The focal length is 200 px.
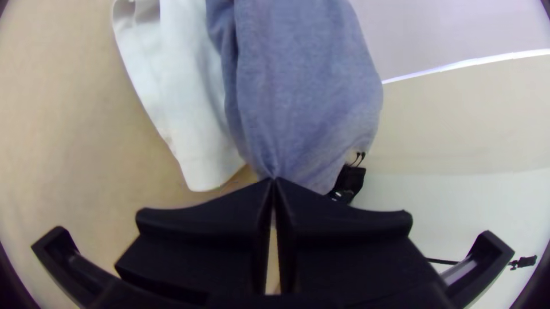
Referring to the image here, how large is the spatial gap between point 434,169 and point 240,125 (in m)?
1.368

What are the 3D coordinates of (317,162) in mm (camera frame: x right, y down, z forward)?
(28, 21, 128)

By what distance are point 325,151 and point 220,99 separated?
0.252ft

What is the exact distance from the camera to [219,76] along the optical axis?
0.115m

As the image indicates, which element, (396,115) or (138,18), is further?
(396,115)

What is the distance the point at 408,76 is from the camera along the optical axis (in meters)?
0.523

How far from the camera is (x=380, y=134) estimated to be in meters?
0.912

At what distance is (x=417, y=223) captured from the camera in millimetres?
930

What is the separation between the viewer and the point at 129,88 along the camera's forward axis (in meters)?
0.120

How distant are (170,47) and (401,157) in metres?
1.252

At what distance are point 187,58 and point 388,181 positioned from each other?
5.156 feet

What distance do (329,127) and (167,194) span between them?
134mm

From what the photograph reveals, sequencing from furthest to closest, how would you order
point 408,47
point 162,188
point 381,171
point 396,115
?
point 381,171 > point 396,115 > point 408,47 > point 162,188

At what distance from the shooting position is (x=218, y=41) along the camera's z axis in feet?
0.373

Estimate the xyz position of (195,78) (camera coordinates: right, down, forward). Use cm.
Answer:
(-5.0, -3.3, 11.1)

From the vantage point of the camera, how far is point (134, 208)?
11.6 centimetres

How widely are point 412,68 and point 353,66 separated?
0.509 metres

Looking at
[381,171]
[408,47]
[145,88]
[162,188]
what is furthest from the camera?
[381,171]

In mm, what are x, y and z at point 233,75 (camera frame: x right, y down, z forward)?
(-26, -34, 115)

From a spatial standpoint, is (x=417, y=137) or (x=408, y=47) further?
(x=417, y=137)

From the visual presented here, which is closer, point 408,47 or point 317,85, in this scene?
point 317,85

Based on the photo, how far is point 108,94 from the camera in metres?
0.109

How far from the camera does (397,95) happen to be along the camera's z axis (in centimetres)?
62.1
